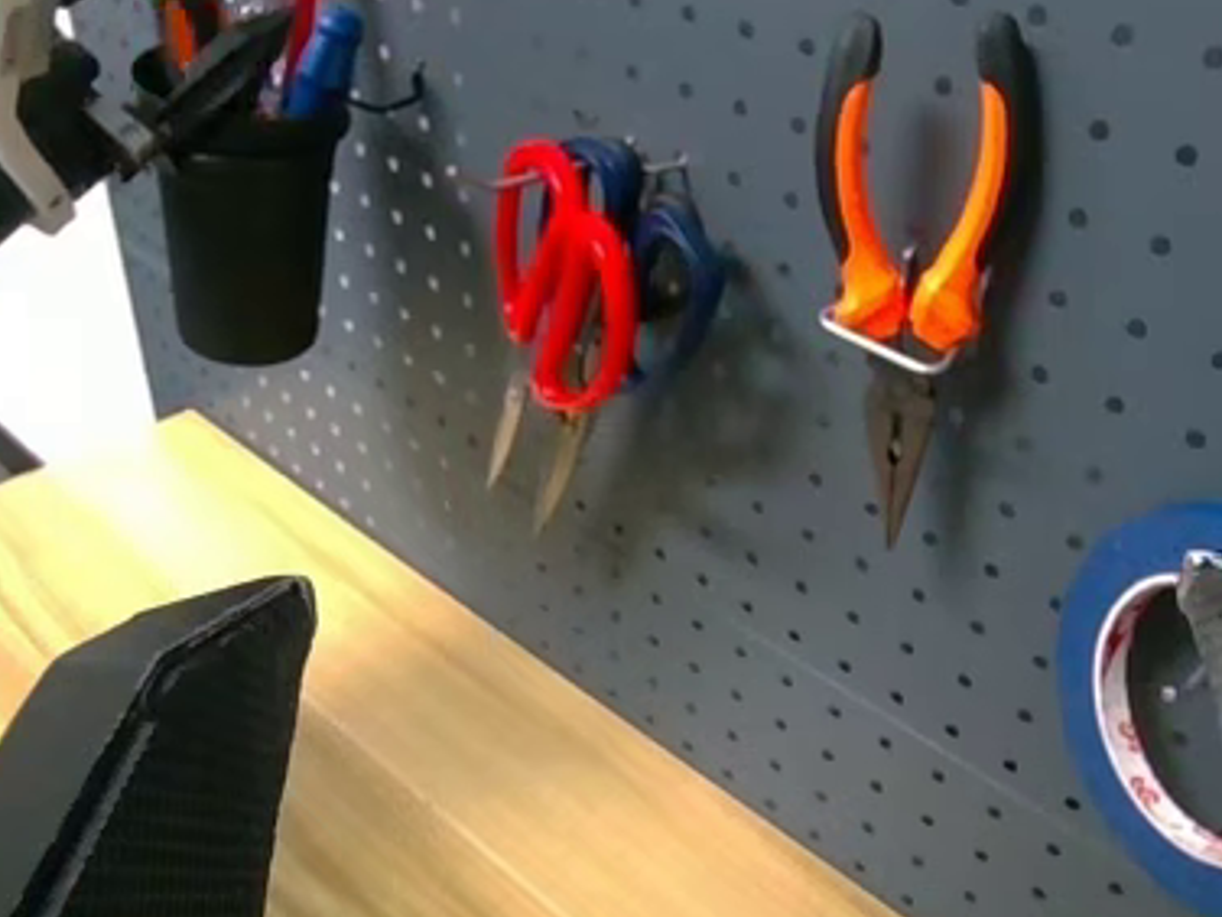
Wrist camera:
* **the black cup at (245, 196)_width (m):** 0.061
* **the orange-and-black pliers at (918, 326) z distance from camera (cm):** 37.1
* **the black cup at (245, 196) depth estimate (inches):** 19.3
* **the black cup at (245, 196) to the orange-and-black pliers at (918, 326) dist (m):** 0.269
